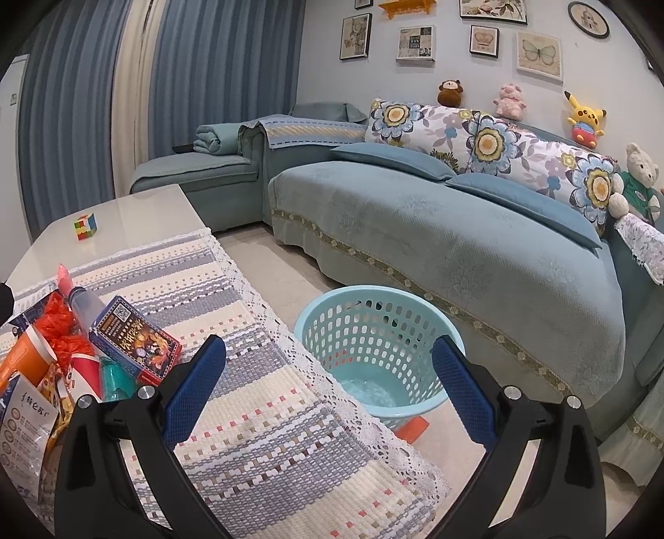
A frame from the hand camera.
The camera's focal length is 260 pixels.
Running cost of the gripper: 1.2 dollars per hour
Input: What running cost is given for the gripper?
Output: The gripper's running cost is given as 1.2 dollars per hour.
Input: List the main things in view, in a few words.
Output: Sofa, cushions, stuffed toys, framed pictures, curtains, table, puzzle cube, basket, packages, gripper
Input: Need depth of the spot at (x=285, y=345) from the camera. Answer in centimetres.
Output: 26.1 centimetres
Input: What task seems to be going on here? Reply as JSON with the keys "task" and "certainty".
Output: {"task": "clearing the pile of packages and cups off the table, perhaps into the basket", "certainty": "medium"}
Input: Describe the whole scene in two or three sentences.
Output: A living room has a blue-grey sofa with floral cushions and stuffed toys along its back, below a wall of framed pictures. In front is a table with a striped woven cloth, a colourful puzzle cube and a pile of packages and cups at one side. A gripper with two blue-padded jaws is in the foreground, and a light-blue plastic basket stands on the floor.
